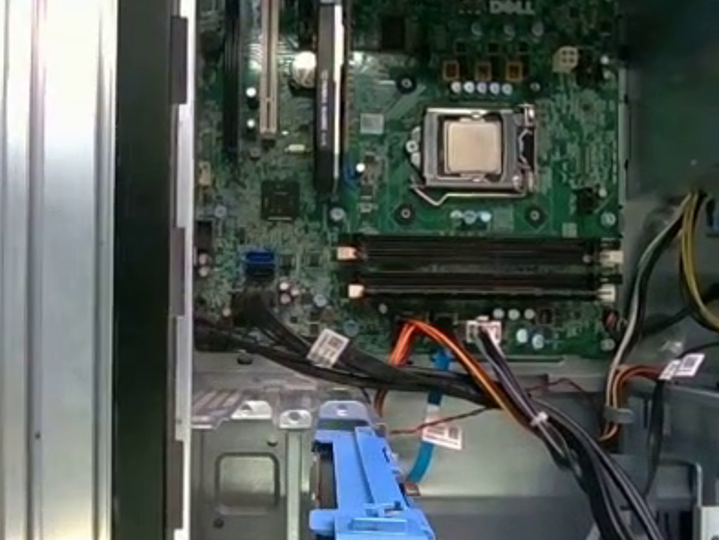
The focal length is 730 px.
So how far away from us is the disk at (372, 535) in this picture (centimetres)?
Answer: 14 centimetres.
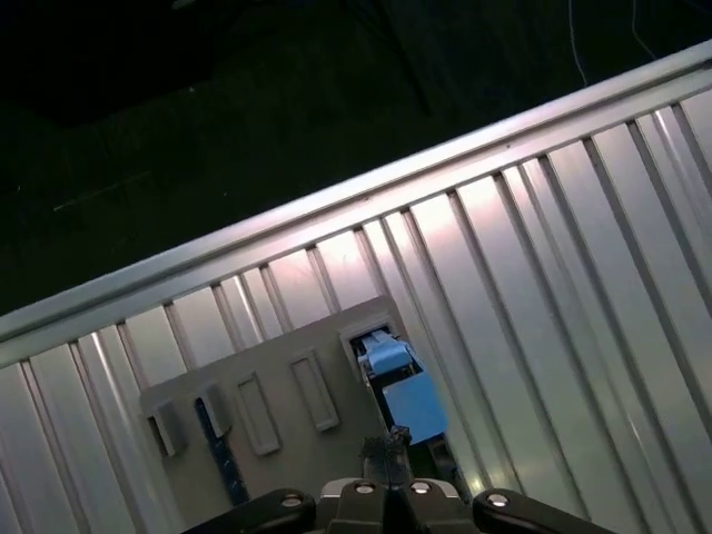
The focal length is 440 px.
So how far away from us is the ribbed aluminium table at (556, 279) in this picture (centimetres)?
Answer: 35 centimetres.
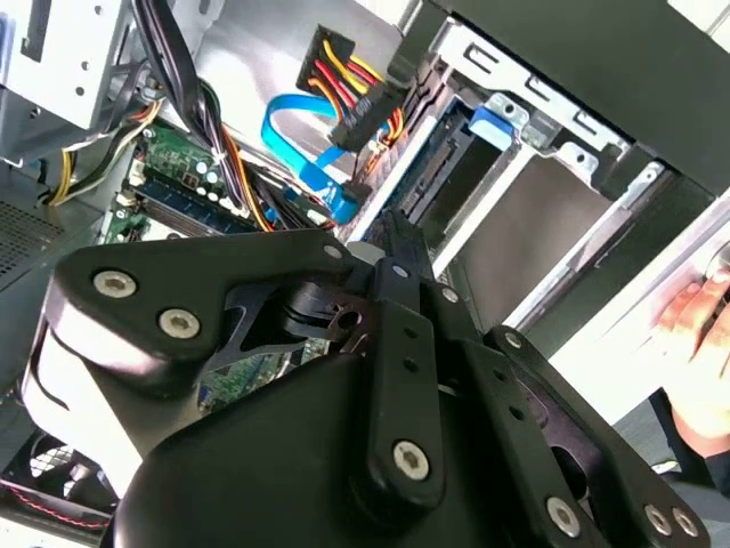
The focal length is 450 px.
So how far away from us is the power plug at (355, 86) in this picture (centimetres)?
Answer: 15 centimetres.
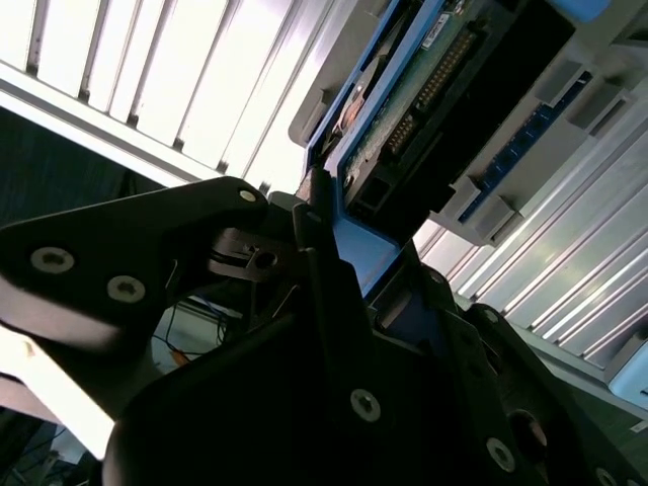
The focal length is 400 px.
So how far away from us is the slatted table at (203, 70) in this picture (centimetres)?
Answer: 30 centimetres.
